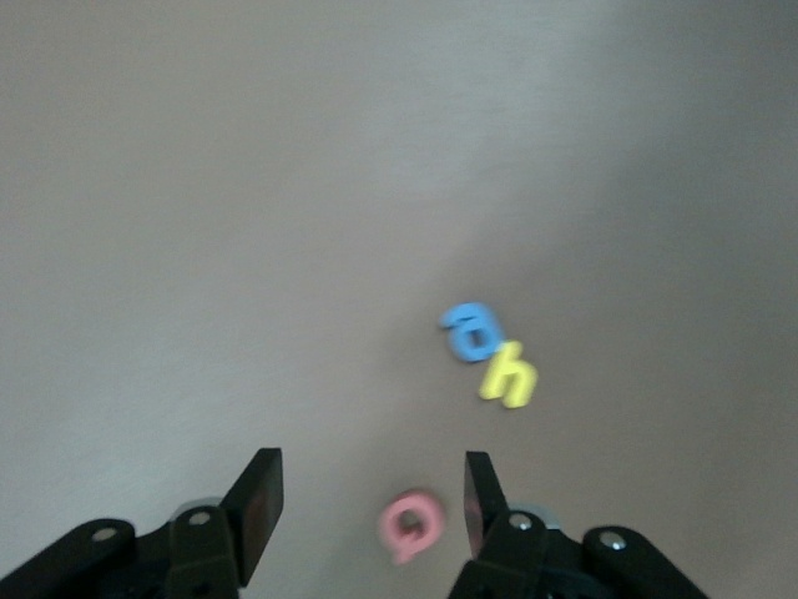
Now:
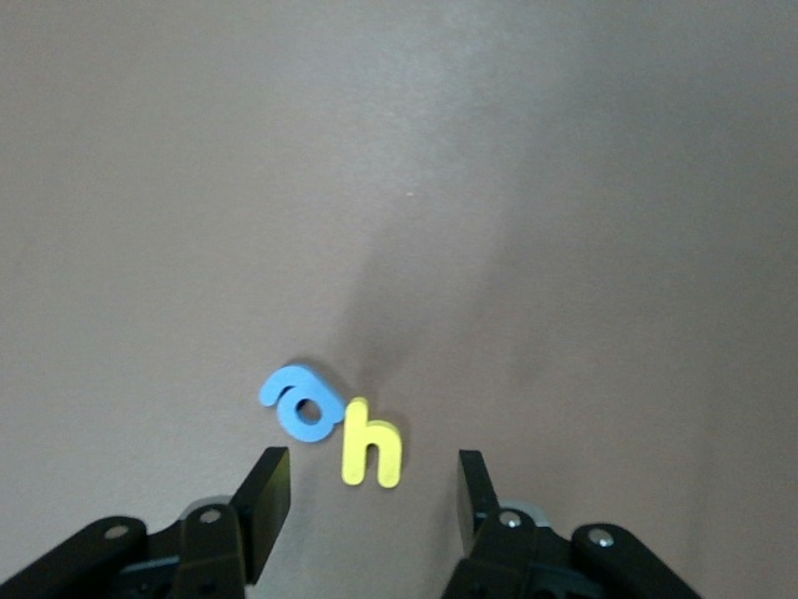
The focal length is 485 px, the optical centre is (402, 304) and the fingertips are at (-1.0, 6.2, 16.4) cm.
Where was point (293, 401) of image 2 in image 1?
[466, 329]
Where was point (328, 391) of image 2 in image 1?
[498, 326]
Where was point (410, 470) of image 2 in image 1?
[535, 399]
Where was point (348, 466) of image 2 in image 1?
[486, 386]
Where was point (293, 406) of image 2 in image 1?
[465, 332]
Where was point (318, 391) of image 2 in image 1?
[491, 325]
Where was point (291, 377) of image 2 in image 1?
[470, 311]
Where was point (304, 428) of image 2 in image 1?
[468, 350]
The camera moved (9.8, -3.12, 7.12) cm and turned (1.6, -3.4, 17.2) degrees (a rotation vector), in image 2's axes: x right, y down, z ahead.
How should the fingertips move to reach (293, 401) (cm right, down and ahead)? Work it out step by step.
In image 1: (466, 329)
Lens distortion: small
Without the rotation = (466, 329) rotated by (-1.6, 3.4, -17.2) degrees = (502, 318)
Shift in x = 502 − 293 = 209 px
Pixels from centre = 502 − 402 = 100 px
Depth = (focal length × move right − pixels from centre × move ahead) ÷ shift = (485 × 9.8 − 100 × 7.12) ÷ 209 = (4753 − 712) ÷ 209 = 4041 ÷ 209 = 19.3 cm
Right of the camera = (x − centre x) × depth ÷ focal length = (293 − 402) × 19.3 ÷ 485 = -4.3 cm
Down from the camera = (y − centre y) × depth ÷ focal length = (401 − 304) × 19.3 ÷ 485 = 3.9 cm
Offset = (right, down, depth) − fingertips = (-4.3, 3.9, 19.3) − (-1.0, 6.2, 16.4) = (-3.3, -2.3, 2.9) cm
Between the fingers? no
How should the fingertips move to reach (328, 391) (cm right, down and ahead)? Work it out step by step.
In image 1: (498, 326)
Lens distortion: small
Without the rotation = (498, 326) rotated by (-1.6, 3.4, -17.2) degrees = (532, 306)
Shift in x = 532 − 328 = 204 px
Pixels from centre = 532 − 402 = 130 px
Depth = (focal length × move right − pixels from centre × move ahead) ÷ shift = (485 × 9.8 − 130 × 7.12) ÷ 204 = (4753 − 925.6) ÷ 204 = 3827.4 ÷ 204 = 18.8 cm
Right of the camera = (x − centre x) × depth ÷ focal length = (328 − 402) × 18.8 ÷ 485 = -2.9 cm
Down from the camera = (y − centre y) × depth ÷ focal length = (391 − 304) × 18.8 ÷ 485 = 3.4 cm
Offset = (right, down, depth) − fingertips = (-2.9, 3.4, 18.8) − (-1.0, 6.2, 16.4) = (-1.9, -2.8, 2.4) cm
Between the fingers? no
